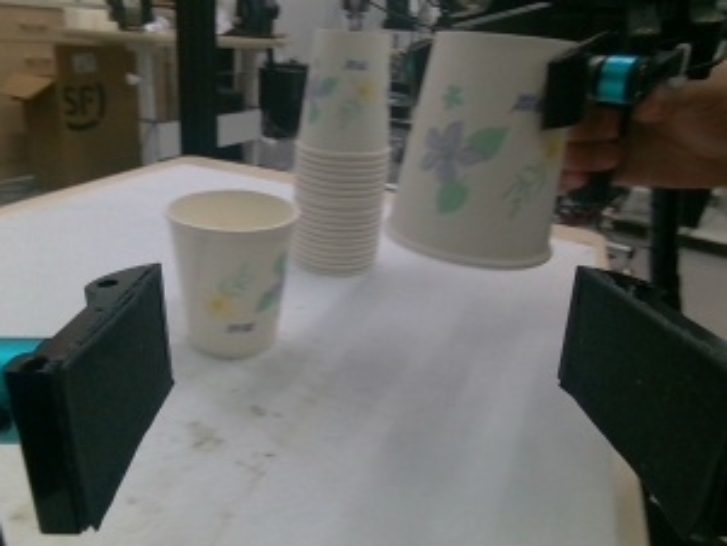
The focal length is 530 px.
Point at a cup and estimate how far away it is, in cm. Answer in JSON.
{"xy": [228, 291], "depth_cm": 27.4}
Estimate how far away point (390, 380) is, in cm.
29.1
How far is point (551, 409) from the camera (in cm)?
27.9
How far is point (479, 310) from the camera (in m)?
0.378
